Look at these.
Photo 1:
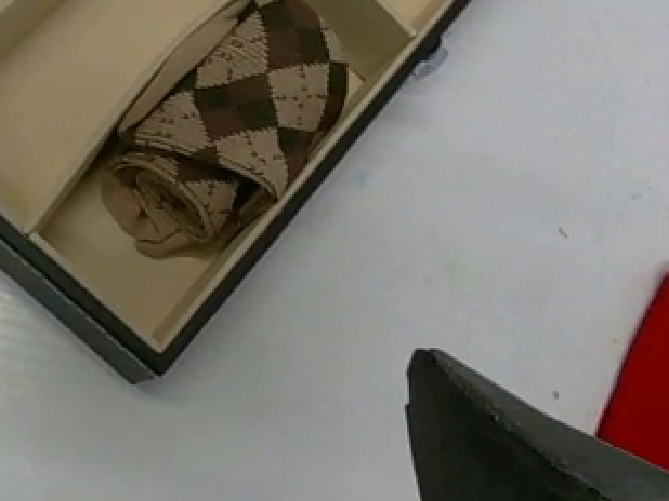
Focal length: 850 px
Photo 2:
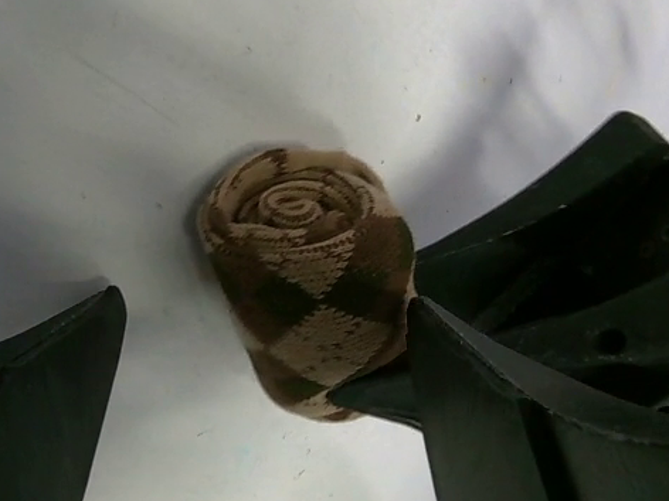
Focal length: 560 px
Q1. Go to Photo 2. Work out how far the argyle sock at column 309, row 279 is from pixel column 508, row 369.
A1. 6.2cm

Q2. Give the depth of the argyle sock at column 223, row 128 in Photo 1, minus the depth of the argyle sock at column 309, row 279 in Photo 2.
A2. 14.8cm

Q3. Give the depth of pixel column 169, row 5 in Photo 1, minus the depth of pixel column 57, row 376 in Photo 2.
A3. 24.5cm

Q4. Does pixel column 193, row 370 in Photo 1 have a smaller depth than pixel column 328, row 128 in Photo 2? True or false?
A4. false

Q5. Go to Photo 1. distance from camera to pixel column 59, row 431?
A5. 30.2cm

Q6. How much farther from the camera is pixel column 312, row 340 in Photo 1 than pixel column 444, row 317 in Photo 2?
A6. 22.6cm

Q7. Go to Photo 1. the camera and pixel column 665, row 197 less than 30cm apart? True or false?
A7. false

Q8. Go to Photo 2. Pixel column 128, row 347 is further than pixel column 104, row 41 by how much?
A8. 4.5cm

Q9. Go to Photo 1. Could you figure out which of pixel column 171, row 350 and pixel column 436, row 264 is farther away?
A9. pixel column 436, row 264

